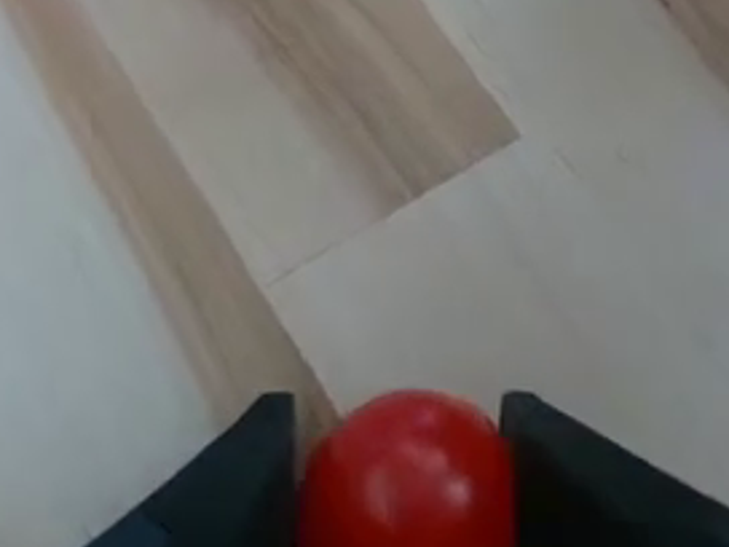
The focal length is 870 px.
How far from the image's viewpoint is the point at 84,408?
102mm

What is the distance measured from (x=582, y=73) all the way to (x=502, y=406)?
0.048m

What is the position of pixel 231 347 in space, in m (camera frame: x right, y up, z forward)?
(-0.016, -0.009, 0.106)

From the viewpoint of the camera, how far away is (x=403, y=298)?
11.0 cm

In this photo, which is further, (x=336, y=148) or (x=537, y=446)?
(x=336, y=148)

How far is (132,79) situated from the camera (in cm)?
11.3

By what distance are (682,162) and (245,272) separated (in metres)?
0.060

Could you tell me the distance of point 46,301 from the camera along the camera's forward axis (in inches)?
4.13

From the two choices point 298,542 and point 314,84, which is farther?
point 314,84

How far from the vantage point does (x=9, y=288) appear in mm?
105

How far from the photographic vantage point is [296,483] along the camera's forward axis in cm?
9.4

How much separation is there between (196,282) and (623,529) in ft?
0.193

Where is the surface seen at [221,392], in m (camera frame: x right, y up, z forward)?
(-0.018, -0.014, 0.104)

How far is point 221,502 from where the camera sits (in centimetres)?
7.5

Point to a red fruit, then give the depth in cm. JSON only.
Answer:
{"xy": [408, 502], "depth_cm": 8.9}

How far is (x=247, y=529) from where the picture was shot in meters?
0.071

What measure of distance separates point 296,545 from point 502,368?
34 mm
